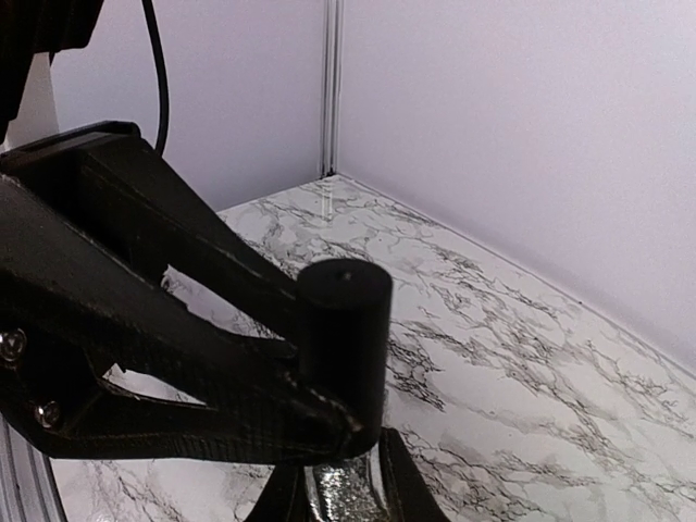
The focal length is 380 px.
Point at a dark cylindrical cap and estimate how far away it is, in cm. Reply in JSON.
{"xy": [344, 294], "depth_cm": 5.0}
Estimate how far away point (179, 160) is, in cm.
67.9
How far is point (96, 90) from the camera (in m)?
0.504
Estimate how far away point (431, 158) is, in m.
0.699
